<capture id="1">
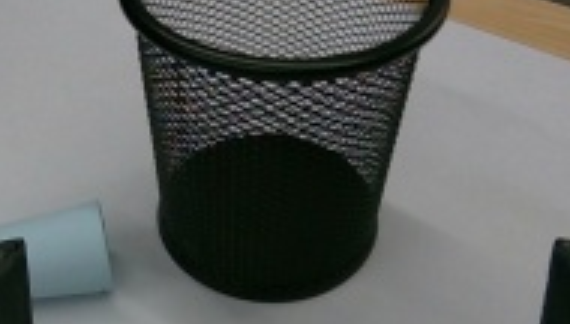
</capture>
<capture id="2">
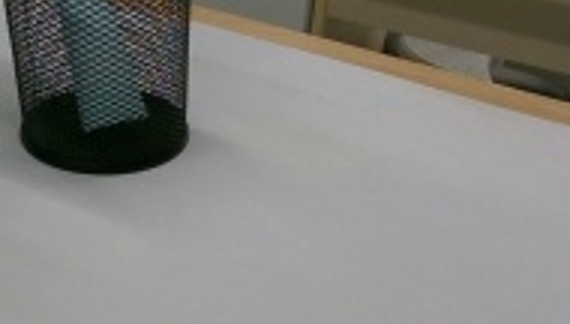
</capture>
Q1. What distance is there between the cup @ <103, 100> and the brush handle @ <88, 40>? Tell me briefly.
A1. Looks like 2.7 centimetres.

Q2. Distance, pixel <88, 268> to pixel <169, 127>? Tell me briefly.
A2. Straight line: 9.1 centimetres.

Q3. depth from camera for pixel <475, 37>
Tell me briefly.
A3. Around 146.7 centimetres.

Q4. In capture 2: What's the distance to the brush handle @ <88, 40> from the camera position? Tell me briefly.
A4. Roughly 26.4 centimetres.

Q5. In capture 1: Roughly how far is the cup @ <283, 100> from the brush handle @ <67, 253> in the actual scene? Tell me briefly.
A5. Roughly 9.0 centimetres.

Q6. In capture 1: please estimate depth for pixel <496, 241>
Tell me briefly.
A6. About 25.1 centimetres from the camera.

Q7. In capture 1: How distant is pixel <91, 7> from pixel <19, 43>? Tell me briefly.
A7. Just about 4.8 centimetres.

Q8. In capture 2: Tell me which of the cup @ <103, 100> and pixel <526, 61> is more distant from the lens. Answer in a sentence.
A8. Pixel <526, 61> is deeper.

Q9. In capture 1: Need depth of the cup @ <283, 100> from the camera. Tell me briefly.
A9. 16.6 centimetres from the camera.

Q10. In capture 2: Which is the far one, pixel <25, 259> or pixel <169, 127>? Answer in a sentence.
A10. Pixel <169, 127> is more distant.

